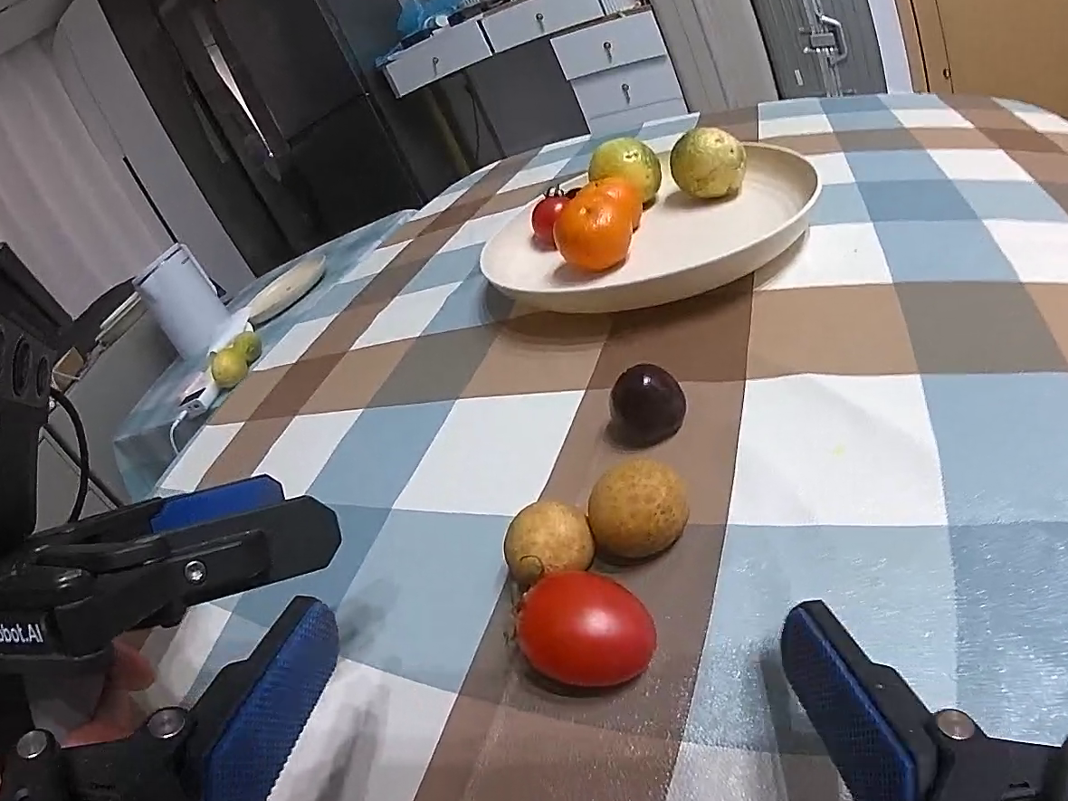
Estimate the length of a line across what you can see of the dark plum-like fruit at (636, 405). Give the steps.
True size ≈ 2.6 cm
Edges: (610, 405), (686, 405)
Size in the image = 686 - 610 = 76 px
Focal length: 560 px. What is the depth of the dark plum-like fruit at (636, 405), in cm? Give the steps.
Depth = focal length · true size / size in the image = 560 · 2.6 / 76 = 19.2 cm
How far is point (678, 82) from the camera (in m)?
1.44
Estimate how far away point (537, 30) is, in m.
1.41
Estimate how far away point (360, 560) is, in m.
0.20
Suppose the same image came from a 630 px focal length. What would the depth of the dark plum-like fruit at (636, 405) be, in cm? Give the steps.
Depth = focal length · true size / size in the image = 630 · 2.6 / 76 = 21.6 cm
